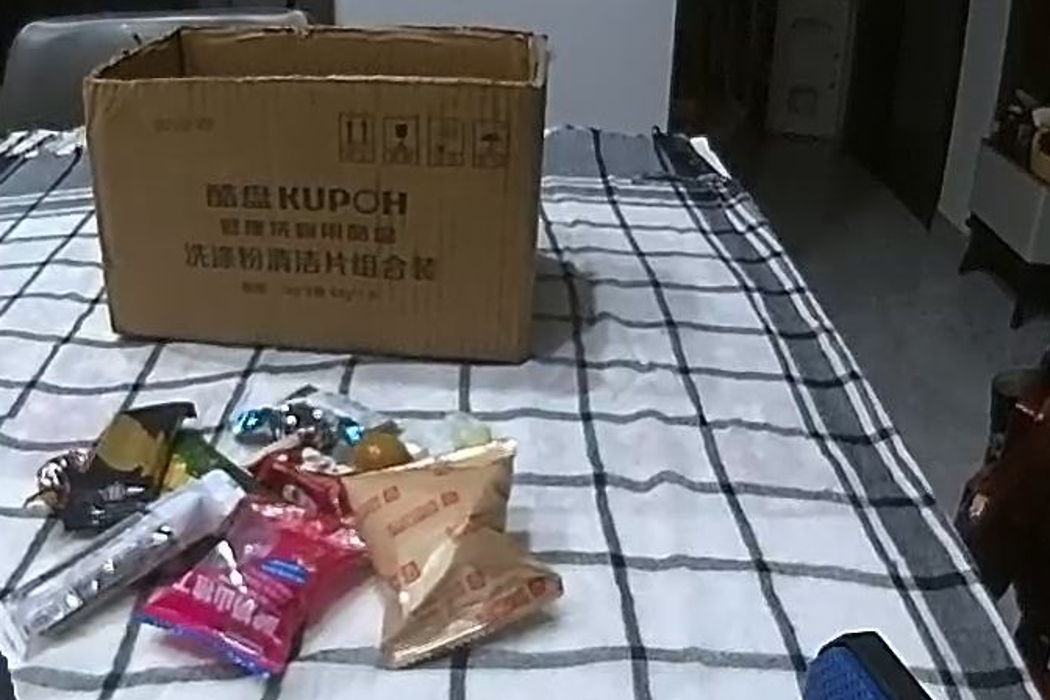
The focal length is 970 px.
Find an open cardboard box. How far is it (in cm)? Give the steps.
Location: (321, 205)
Edges: (93, 179), (540, 199)
Apparent span = √((540 - 93)² + (199 - 179)²) = 447 px
Real span ≈ 22.9 cm
Distance from the camera = focal length · real span / apparent span = 970 · 22.9 / 447 = 49.7 cm
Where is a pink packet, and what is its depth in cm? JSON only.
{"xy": [253, 588], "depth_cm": 32.3}
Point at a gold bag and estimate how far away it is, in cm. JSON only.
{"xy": [450, 549], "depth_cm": 32.3}
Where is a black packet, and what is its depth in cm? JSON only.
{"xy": [128, 471], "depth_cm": 38.7}
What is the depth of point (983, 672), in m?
0.296
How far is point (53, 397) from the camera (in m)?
0.475
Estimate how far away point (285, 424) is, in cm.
43.4
